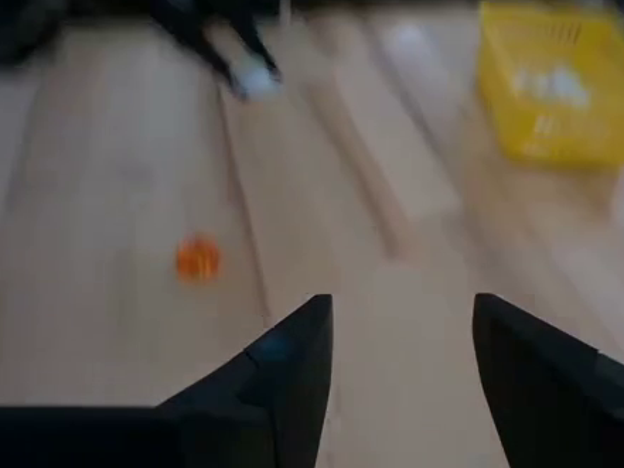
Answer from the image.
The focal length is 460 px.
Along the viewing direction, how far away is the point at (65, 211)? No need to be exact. 28 centimeters
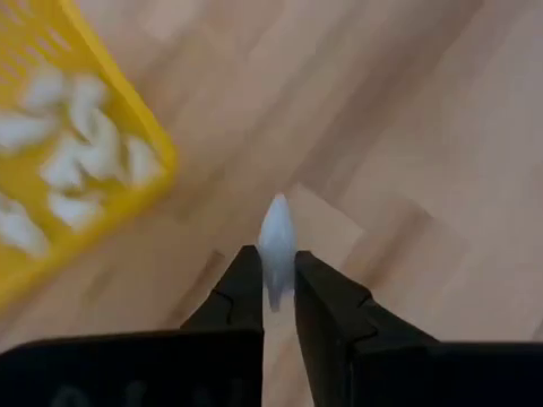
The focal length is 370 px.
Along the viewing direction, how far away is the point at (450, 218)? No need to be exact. 18 centimeters
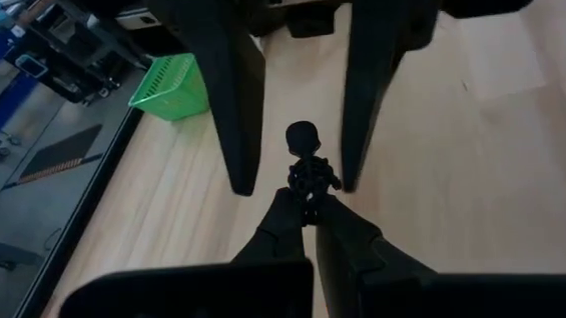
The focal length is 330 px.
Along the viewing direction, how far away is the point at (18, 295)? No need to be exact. 220 centimeters
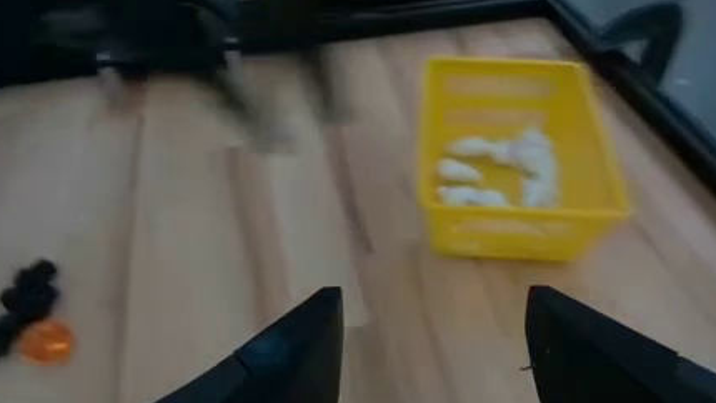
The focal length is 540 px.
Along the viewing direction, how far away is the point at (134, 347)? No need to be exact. 30 centimeters
